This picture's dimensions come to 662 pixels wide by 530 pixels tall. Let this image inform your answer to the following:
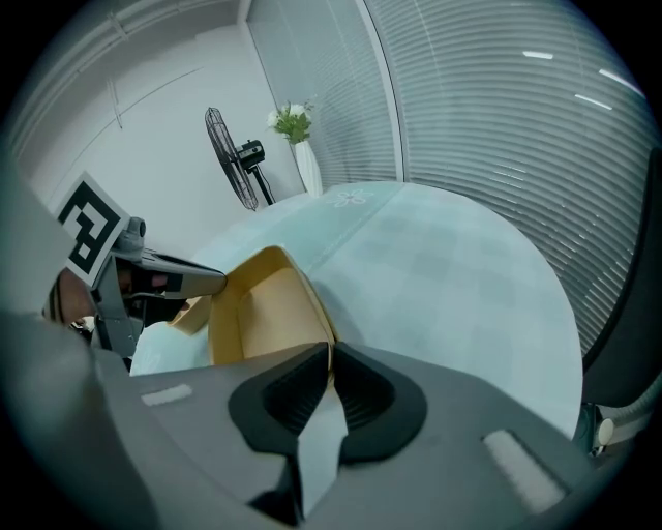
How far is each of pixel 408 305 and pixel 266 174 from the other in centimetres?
156.7

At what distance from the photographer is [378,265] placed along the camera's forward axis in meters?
0.24

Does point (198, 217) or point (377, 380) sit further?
point (198, 217)

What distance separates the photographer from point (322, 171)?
41.03 inches

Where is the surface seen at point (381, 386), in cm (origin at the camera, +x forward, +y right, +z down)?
(6.1, 2.4, 5.8)

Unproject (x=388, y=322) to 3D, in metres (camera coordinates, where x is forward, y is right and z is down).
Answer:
(0.171, 0.067, 0.068)

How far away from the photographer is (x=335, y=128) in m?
0.68

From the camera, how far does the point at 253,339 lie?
15.8 centimetres

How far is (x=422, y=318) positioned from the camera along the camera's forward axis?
16.3 cm

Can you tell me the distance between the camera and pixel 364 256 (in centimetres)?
26.7

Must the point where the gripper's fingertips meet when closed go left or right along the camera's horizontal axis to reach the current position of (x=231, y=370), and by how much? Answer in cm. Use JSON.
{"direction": "left", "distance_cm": 4.3}

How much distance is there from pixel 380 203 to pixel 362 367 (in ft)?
1.41

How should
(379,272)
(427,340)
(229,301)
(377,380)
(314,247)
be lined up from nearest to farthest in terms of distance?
1. (377,380)
2. (427,340)
3. (229,301)
4. (379,272)
5. (314,247)

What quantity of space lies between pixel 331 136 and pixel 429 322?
0.99 m

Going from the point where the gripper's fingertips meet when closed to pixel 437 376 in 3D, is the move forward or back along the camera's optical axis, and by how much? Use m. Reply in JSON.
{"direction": "back", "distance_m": 0.051}

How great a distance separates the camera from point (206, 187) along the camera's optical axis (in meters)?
1.15

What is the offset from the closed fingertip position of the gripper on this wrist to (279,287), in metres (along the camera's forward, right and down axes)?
(0.077, -0.055, -0.025)

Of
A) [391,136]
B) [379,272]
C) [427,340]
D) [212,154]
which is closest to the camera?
[427,340]

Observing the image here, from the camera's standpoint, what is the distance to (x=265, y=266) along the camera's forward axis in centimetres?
18.8

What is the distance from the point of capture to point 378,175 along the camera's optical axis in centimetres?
64.8

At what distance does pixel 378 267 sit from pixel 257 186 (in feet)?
4.04

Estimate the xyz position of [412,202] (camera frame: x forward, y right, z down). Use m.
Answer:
(0.382, 0.220, -0.169)

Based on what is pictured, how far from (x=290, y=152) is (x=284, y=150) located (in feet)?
0.17

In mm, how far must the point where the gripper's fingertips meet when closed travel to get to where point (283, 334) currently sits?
67

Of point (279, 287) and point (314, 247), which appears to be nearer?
point (279, 287)

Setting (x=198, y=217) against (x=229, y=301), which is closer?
(x=229, y=301)

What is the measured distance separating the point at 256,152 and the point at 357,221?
3.192 ft
